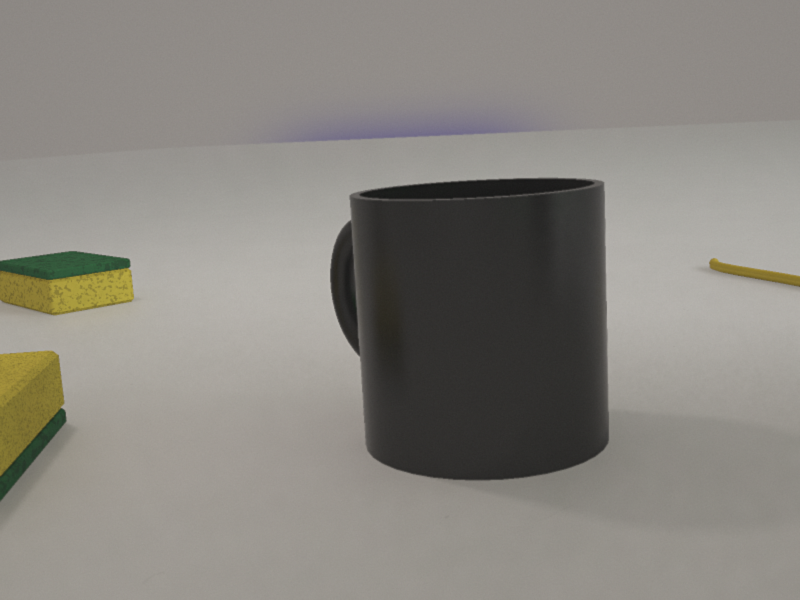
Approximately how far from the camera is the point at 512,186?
13.79 inches

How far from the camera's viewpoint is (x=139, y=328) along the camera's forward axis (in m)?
0.548

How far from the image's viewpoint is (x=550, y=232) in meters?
0.283

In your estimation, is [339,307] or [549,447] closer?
[549,447]

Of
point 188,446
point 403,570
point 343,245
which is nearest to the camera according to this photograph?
point 403,570

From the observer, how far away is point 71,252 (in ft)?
2.237

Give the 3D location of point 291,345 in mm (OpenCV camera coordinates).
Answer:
(-53, 22, 485)

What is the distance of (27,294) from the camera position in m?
0.623

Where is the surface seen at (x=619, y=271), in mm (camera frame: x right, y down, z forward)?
(144, -19, 646)

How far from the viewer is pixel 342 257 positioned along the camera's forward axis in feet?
1.208

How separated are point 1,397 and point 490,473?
0.153 meters

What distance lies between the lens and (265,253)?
83.9 centimetres

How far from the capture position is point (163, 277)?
0.734 metres

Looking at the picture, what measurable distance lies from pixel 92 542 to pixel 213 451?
73 mm

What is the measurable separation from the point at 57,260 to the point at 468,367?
0.433 metres

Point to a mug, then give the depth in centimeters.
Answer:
(478, 324), 28.4 centimeters

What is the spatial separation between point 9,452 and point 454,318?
144 millimetres
